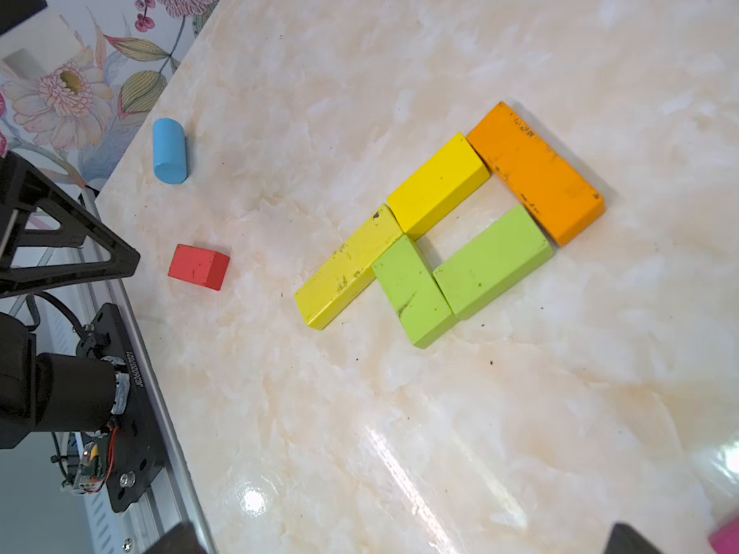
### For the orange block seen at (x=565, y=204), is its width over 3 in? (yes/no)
no

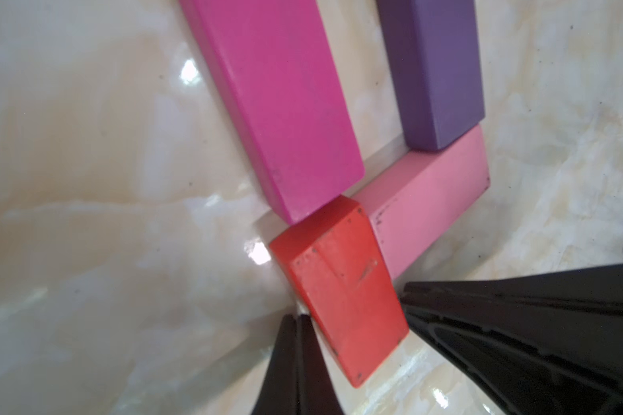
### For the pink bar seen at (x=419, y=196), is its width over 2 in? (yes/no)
no

